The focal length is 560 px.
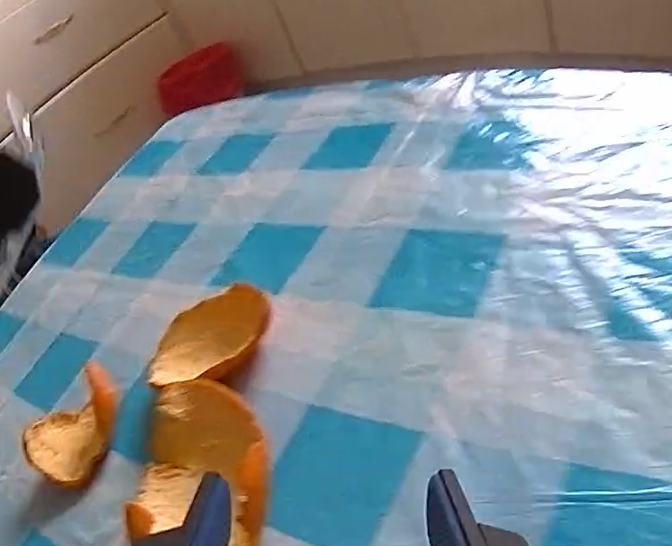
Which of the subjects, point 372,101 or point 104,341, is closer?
point 104,341

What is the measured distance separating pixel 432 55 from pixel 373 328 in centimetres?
129.4

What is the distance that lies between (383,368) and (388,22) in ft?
4.36

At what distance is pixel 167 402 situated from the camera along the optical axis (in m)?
0.23

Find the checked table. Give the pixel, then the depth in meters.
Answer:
(511, 308), 0.230 meters

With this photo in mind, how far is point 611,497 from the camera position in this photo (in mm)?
152

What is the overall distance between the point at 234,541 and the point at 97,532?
0.313ft

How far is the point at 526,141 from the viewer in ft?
1.05

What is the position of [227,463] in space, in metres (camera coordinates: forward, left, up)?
(0.204, 0.043, -0.074)

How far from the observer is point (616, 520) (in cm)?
14.6

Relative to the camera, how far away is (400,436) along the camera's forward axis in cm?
20.3

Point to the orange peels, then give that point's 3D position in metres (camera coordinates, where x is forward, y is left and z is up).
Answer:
(186, 416), at (0.221, 0.063, -0.059)

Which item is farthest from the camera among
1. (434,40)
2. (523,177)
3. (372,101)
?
(434,40)

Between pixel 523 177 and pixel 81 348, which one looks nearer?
pixel 523 177

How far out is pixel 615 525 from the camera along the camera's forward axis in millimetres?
145

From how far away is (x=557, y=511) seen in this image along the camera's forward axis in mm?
157

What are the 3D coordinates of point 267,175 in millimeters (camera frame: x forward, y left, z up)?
(403, 49, 73)

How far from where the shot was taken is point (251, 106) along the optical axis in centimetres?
51.2

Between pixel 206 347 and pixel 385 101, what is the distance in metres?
0.25
